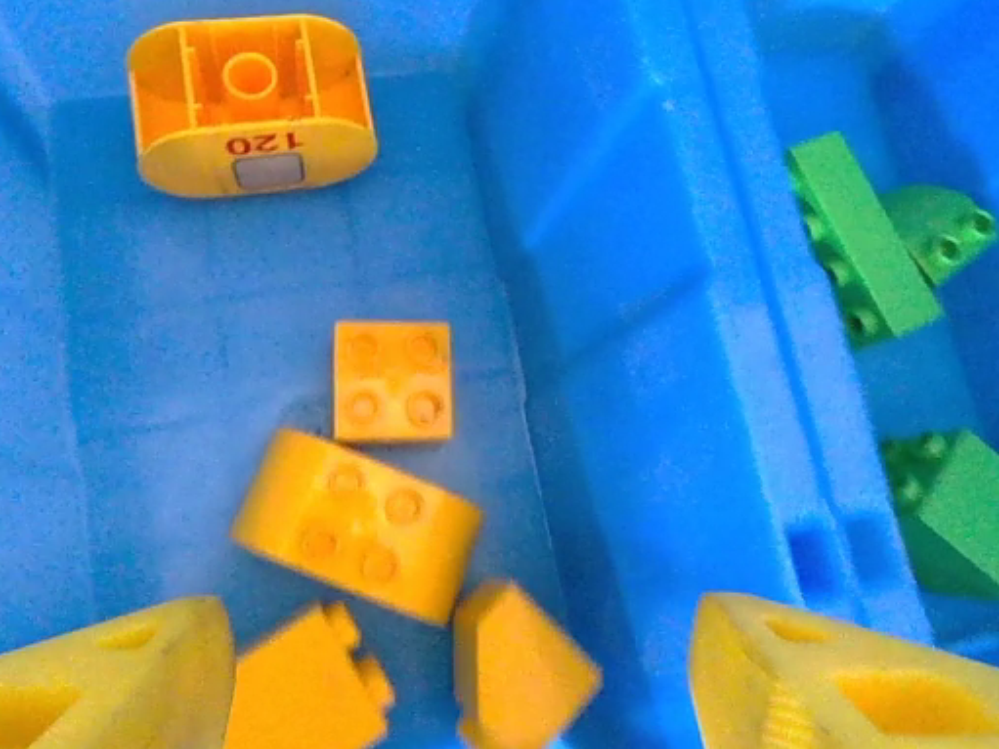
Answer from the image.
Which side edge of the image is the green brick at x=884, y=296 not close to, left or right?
left
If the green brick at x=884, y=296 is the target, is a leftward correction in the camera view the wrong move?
yes
